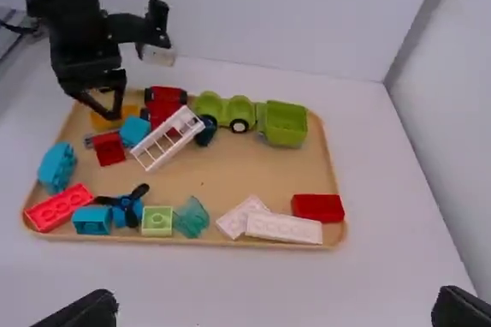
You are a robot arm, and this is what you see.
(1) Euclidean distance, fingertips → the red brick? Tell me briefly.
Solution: 13.6 inches from the fingertips.
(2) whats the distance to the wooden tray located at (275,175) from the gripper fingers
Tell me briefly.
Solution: The fingertips are 15.4 inches from the wooden tray.
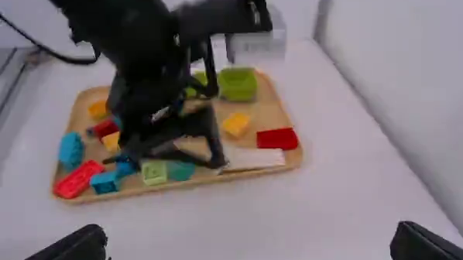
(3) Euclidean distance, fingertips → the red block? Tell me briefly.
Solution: 16.0 inches from the fingertips.
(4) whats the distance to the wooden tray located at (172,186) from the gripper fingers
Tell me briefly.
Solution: The fingertips are 14.4 inches from the wooden tray.
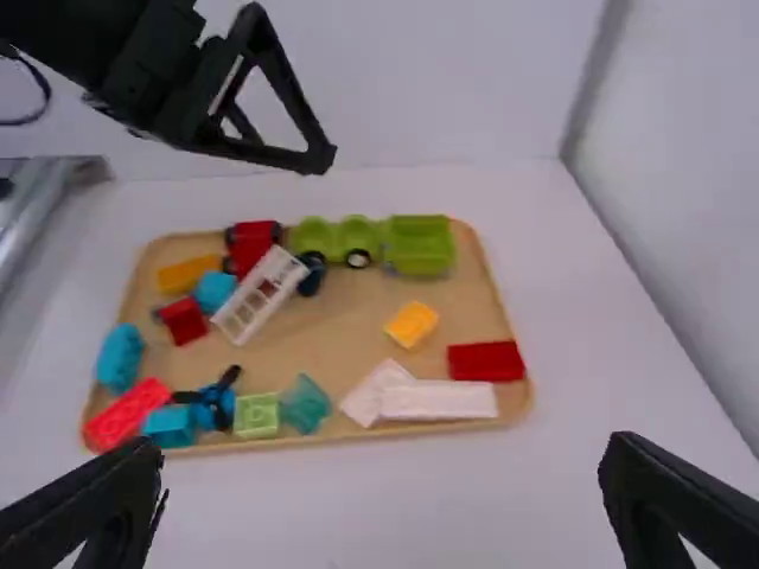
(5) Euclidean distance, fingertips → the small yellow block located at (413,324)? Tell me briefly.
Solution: 13.6 inches from the fingertips.
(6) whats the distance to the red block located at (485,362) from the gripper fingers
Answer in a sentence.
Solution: The fingertips are 12.9 inches from the red block located at (485,362).
